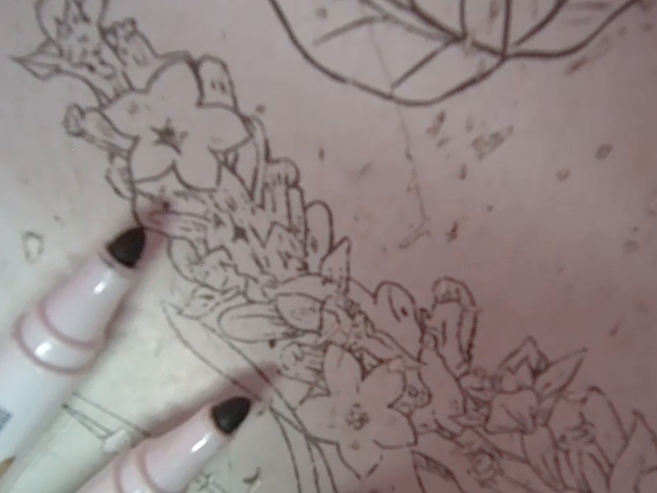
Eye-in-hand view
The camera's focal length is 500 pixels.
What depth would a depth sensor at the camera report for pixel <115, 380>?
Options: 4.1 cm | 6.1 cm | 9.1 cm | 13.5 cm
Answer: 9.1 cm
distance from pixel <557, 467> to pixel <534, 257>?
Options: 3.7 cm | 1.7 cm
Answer: 3.7 cm
Distance from pixel <134, 145> to pixel <25, 165>?
Options: 1.9 cm | 3.7 cm
Answer: 1.9 cm
What's the camera depth reading for pixel <638, 22>?
Options: 3.9 cm | 7.4 cm
Answer: 7.4 cm
